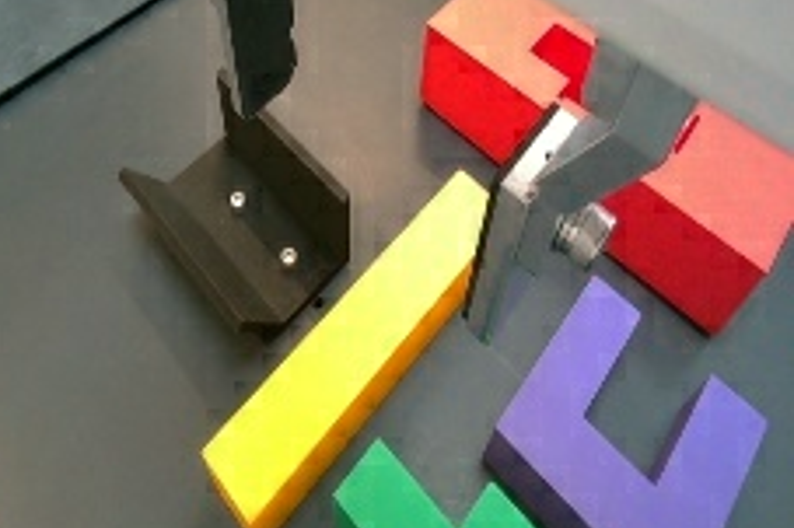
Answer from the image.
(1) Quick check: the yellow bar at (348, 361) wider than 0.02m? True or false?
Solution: True.
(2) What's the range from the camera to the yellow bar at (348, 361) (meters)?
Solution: 0.281m.
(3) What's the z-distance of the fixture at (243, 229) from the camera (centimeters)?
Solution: 35.6cm.
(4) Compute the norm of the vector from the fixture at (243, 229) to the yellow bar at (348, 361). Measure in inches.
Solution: 4.6in.
